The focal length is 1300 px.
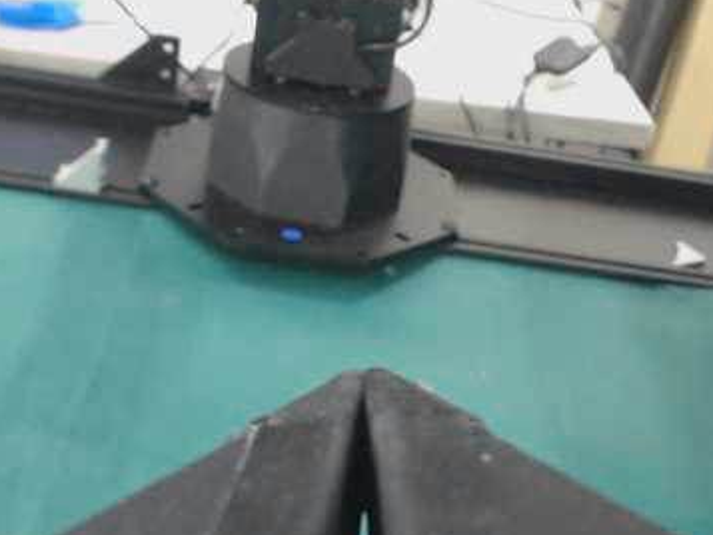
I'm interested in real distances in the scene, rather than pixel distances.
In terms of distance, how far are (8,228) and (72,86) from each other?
0.19m

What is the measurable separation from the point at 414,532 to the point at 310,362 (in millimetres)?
589

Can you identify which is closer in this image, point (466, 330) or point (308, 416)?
point (308, 416)

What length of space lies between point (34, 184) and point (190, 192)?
9.6 cm

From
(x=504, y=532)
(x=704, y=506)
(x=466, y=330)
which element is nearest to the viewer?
(x=504, y=532)

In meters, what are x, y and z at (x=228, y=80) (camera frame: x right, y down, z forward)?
(-0.075, -0.110, 0.774)

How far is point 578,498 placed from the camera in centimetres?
10.9

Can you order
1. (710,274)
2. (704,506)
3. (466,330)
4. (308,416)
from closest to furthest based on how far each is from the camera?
(308,416) → (704,506) → (466,330) → (710,274)

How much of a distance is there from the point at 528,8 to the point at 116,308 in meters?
1.02

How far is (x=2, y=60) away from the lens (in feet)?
3.79

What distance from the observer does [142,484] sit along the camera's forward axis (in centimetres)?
57.0

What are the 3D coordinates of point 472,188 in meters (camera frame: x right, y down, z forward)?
(0.080, -0.055, 0.906)

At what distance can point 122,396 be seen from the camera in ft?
2.05

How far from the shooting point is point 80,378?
633 millimetres

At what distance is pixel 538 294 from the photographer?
2.598ft

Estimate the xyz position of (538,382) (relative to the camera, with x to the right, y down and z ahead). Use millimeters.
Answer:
(99, 62, 702)

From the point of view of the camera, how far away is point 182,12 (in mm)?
1288

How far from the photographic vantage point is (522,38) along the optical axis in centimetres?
149.6

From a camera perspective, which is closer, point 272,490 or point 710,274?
point 272,490

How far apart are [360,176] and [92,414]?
0.24 m

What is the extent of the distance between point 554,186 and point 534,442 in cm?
32.2

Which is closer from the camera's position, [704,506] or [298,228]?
[704,506]

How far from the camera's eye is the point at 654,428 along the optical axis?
0.68 m
